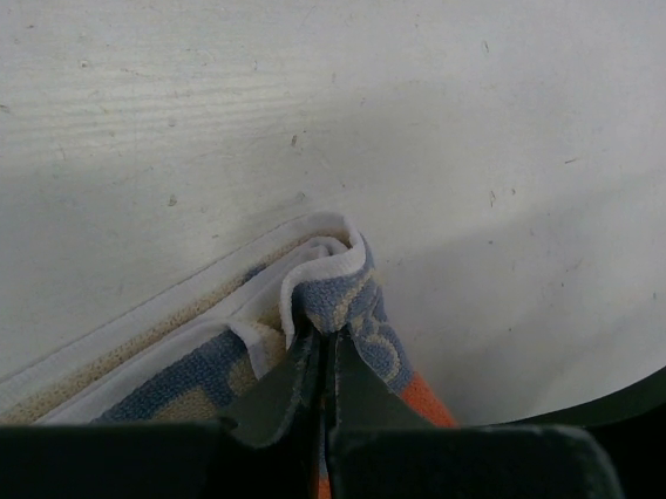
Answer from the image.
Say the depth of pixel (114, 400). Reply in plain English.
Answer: Relative to the camera, pixel (114, 400) sits at a depth of 12.9 cm.
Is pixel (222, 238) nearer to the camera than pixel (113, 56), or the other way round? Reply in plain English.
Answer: Between pixel (113, 56) and pixel (222, 238), the lens is nearest to pixel (113, 56).
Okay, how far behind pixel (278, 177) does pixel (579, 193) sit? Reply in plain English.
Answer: With pixel (278, 177) set to zero depth, pixel (579, 193) sits at 9.1 cm.
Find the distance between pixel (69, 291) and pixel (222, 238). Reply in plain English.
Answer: Measured in 3D, the distance from pixel (69, 291) to pixel (222, 238) is 4.4 cm.
